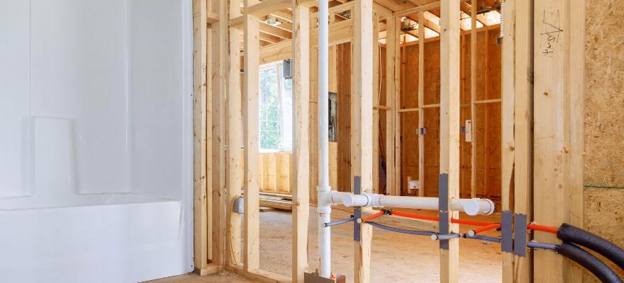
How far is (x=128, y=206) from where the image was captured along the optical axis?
2.81 metres

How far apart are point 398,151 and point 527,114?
4.95 meters

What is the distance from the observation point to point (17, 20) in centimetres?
312

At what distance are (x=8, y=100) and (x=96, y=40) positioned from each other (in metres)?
0.80

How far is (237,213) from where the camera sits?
3.02m

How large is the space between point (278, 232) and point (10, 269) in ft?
8.30

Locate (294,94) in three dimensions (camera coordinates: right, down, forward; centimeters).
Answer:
(-10, -28, 257)

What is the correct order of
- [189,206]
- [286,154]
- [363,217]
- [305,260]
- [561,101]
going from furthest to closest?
[286,154]
[189,206]
[305,260]
[363,217]
[561,101]

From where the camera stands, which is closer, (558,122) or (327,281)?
(558,122)

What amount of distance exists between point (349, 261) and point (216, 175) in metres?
1.21

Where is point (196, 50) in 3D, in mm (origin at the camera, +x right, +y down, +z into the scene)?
(-821, -649, 3064)

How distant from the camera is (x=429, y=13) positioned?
7.37 m

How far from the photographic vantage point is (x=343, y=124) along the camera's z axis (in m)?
7.08

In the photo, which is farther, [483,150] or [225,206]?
[483,150]

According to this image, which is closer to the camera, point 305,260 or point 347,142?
point 305,260

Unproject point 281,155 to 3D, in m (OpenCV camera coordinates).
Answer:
(-0.62, 0.28, 8.67)

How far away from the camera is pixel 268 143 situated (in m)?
9.11

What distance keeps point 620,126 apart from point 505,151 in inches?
14.8

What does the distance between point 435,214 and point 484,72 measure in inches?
102

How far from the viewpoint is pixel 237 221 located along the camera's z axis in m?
3.06

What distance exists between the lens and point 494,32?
22.2 feet

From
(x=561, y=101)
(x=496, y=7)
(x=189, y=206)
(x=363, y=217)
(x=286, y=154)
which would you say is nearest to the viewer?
(x=561, y=101)

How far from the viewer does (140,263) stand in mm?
2840
